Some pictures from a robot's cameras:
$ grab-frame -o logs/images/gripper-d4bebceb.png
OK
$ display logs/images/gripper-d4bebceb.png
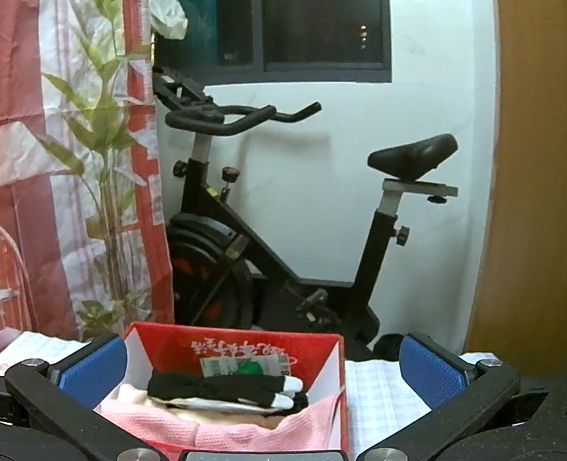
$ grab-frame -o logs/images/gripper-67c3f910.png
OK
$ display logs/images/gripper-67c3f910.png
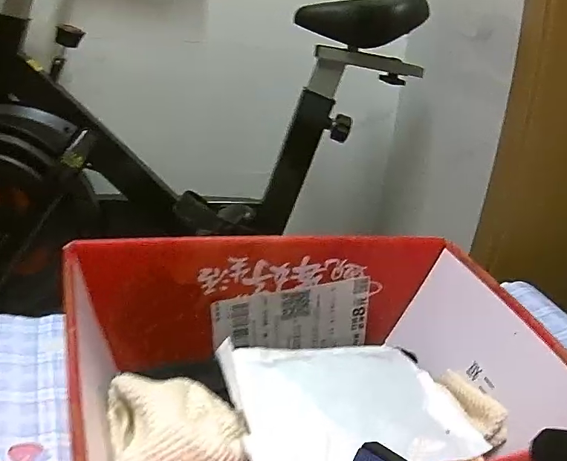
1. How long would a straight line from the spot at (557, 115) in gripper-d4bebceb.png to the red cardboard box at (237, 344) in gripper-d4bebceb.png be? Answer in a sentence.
The estimated distance from the red cardboard box at (237, 344) in gripper-d4bebceb.png to the spot at (557, 115) in gripper-d4bebceb.png is 66.0 centimeters.
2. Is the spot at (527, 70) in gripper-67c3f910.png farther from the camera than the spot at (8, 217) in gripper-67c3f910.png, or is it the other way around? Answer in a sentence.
Of the spot at (527, 70) in gripper-67c3f910.png and the spot at (8, 217) in gripper-67c3f910.png, the one sitting further away is the spot at (8, 217) in gripper-67c3f910.png.
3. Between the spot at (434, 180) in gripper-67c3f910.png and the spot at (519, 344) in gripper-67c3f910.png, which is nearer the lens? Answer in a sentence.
Of the spot at (519, 344) in gripper-67c3f910.png and the spot at (434, 180) in gripper-67c3f910.png, the camera is closer to the spot at (519, 344) in gripper-67c3f910.png.
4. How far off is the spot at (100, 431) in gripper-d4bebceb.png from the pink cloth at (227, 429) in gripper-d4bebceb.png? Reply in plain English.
Straight-line distance, the pink cloth at (227, 429) in gripper-d4bebceb.png to the spot at (100, 431) in gripper-d4bebceb.png: 41.9 centimeters.
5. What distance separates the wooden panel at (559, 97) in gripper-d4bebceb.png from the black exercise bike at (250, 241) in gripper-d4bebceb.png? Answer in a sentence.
The wooden panel at (559, 97) in gripper-d4bebceb.png and the black exercise bike at (250, 241) in gripper-d4bebceb.png sit about 94.2 centimeters from each other.
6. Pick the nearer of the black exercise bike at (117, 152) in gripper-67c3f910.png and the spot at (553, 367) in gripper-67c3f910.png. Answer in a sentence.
Comparing the black exercise bike at (117, 152) in gripper-67c3f910.png with the spot at (553, 367) in gripper-67c3f910.png, the nearer to the camera is the spot at (553, 367) in gripper-67c3f910.png.
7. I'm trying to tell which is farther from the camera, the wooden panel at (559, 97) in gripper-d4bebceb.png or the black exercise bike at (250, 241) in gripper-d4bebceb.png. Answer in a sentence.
When the wooden panel at (559, 97) in gripper-d4bebceb.png and the black exercise bike at (250, 241) in gripper-d4bebceb.png are compared by camera distance, the farther is the black exercise bike.
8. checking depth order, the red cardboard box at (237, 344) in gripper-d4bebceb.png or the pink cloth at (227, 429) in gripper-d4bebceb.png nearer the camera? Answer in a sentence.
When the red cardboard box at (237, 344) in gripper-d4bebceb.png and the pink cloth at (227, 429) in gripper-d4bebceb.png are compared by distance to the camera, the closer is the pink cloth.
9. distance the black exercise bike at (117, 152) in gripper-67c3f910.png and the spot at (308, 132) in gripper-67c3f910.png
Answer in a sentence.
Between the black exercise bike at (117, 152) in gripper-67c3f910.png and the spot at (308, 132) in gripper-67c3f910.png, the distance is 36.1 centimeters.
